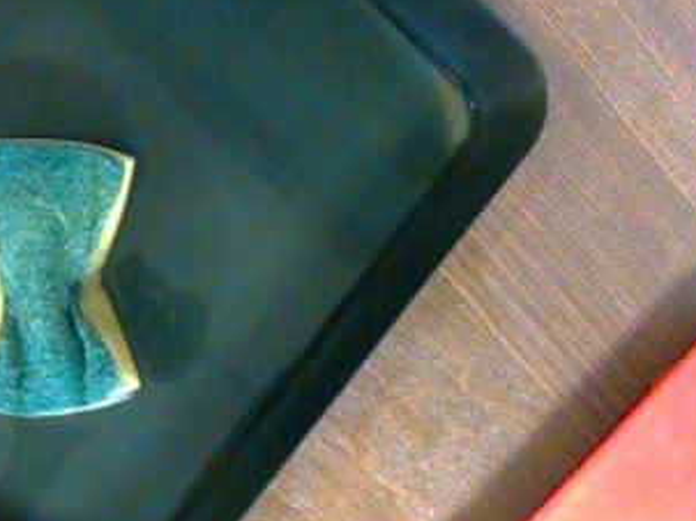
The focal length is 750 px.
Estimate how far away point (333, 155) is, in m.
0.286
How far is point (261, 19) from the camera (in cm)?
27.5
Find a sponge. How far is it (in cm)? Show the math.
Pixel: (54, 275)
Endpoints: (50, 140), (56, 416)
Size in pixels = √((56 - 50)² + (416 - 140)²) = 276 px
Physical size ≈ 9.3 cm
Depth = focal length · physical size / size in pixels = 750 · 9.3 / 276 = 25.3 cm
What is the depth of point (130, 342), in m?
0.280
